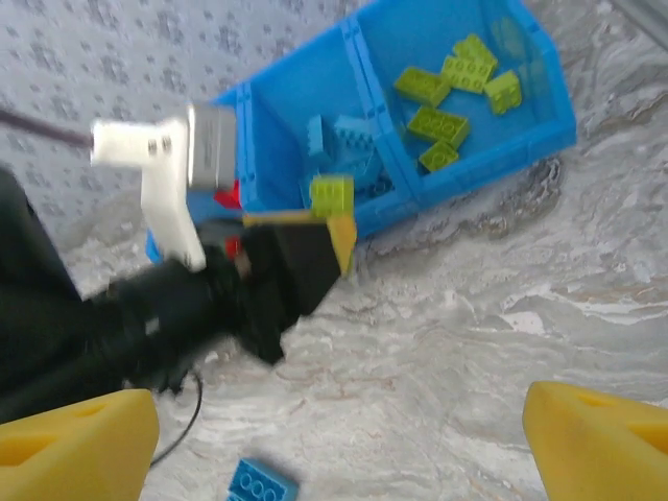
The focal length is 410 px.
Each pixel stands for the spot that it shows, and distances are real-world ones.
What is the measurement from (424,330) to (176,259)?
0.854 ft

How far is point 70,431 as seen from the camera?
70 mm

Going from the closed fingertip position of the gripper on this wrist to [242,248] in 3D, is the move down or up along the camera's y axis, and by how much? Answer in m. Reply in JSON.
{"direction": "up", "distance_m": 0.036}

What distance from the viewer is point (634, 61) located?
0.41 metres

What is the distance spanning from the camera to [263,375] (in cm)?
46.0

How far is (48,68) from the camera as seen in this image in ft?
1.99

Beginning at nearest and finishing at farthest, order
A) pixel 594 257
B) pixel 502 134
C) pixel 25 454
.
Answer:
pixel 25 454
pixel 594 257
pixel 502 134

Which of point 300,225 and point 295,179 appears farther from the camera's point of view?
point 295,179

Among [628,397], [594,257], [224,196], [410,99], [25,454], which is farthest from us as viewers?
[224,196]

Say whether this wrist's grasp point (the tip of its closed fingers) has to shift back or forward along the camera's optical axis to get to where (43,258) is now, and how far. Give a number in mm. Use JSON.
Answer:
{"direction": "forward", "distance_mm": 45}

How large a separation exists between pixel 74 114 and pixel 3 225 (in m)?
0.68

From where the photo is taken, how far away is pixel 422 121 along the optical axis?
47.2 cm

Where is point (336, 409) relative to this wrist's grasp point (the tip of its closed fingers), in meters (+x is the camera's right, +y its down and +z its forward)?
(0.000, 0.122, 0.310)

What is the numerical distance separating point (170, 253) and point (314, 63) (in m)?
0.38

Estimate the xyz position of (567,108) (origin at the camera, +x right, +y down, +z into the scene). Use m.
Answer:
(0.197, -0.121, 0.343)

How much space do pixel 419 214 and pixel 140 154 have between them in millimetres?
314

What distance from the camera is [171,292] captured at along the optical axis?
0.635 ft

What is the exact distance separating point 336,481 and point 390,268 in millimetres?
213

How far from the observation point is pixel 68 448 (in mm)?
66

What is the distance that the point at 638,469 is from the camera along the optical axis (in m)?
0.06

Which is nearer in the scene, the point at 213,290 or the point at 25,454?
the point at 25,454

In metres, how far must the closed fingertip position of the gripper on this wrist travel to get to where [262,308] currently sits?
0.11

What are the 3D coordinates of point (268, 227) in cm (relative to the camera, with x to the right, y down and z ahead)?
(-3.5, -1.3, 21.3)

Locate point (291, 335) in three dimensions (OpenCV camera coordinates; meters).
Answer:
(-0.050, 0.096, 0.465)

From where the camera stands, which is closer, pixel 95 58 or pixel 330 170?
pixel 330 170

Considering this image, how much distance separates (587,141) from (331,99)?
312 millimetres

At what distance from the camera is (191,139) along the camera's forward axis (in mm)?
187
